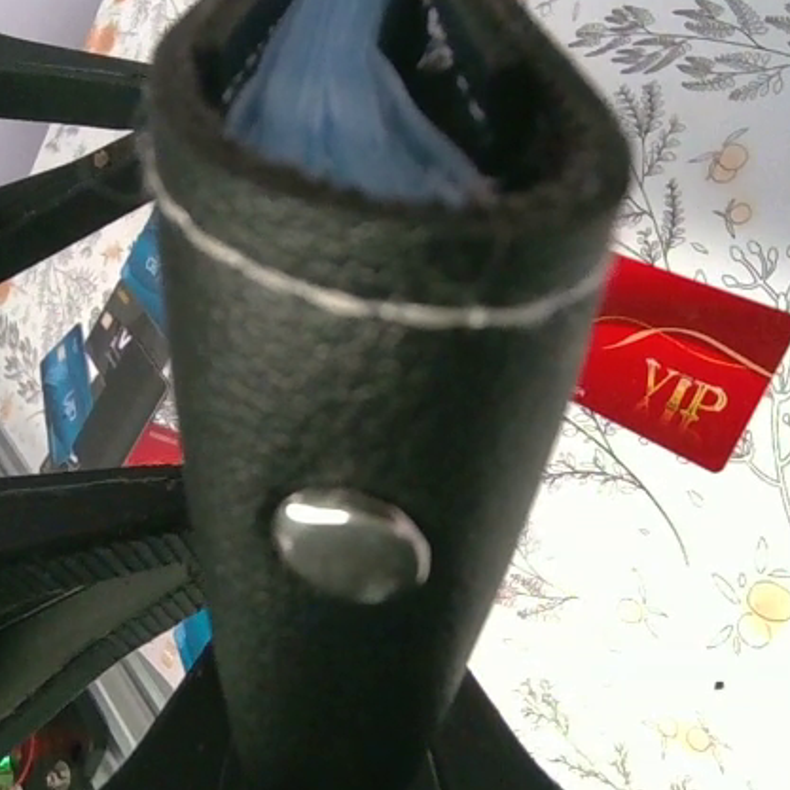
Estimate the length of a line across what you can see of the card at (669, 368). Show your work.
True size ~ 5.3 cm
Edges: (637, 432), (710, 287)
Size in the image = sqrt((710 - 637)**2 + (432 - 287)**2) = 162 px
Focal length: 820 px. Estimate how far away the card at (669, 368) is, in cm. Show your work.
Distance from the camera = focal length * true size / size in the image = 820 * 5.3 / 162 = 26.8 cm
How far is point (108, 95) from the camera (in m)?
0.14
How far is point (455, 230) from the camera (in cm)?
3.7
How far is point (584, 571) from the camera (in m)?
0.27
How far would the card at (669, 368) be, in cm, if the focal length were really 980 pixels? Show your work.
Distance from the camera = focal length * true size / size in the image = 980 * 5.3 / 162 = 32.1 cm
